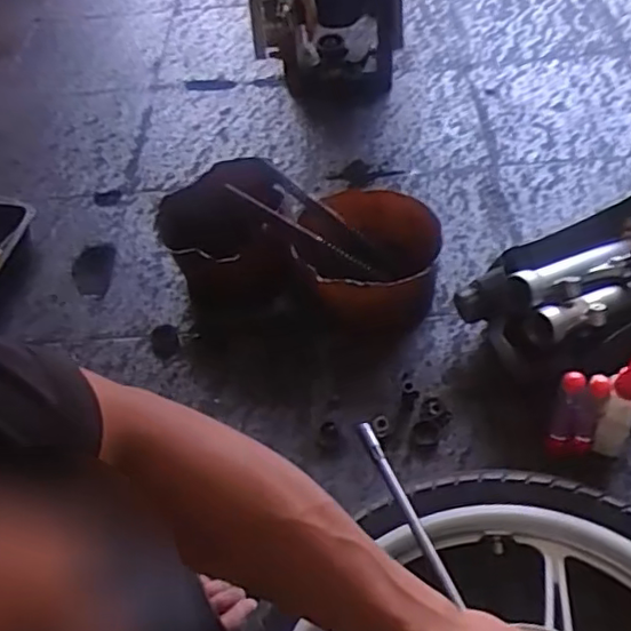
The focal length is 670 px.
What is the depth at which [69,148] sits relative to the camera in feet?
3.946

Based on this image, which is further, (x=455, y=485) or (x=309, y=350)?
(x=309, y=350)

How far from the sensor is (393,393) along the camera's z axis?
0.820 metres

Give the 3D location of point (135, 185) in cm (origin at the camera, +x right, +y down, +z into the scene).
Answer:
(-29.8, -21.6, 113.0)

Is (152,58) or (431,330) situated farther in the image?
(152,58)

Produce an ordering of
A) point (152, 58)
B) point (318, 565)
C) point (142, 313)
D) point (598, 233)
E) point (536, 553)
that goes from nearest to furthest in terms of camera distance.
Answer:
point (318, 565)
point (536, 553)
point (598, 233)
point (142, 313)
point (152, 58)

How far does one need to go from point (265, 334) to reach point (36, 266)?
40.3 centimetres

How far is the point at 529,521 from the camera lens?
656 millimetres

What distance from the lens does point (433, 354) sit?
0.868m

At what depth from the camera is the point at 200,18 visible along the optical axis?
143.4 cm

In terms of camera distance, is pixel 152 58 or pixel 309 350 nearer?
pixel 309 350

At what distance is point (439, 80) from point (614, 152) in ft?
1.135

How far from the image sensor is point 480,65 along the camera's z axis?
4.021 feet

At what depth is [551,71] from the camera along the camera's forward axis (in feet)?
3.918

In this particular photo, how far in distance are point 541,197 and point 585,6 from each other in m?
0.570

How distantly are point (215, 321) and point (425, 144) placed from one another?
1.560ft

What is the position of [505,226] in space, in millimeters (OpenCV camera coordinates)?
(282, -131, 979)

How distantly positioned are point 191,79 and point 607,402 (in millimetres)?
996

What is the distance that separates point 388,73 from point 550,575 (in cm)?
88.9

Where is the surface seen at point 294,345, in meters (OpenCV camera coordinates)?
(-0.027, 0.040, 0.889)

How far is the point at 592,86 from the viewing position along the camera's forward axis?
1.163 m

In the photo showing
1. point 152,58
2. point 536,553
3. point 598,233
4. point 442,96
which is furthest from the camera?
point 152,58

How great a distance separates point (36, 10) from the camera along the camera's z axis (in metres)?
1.486
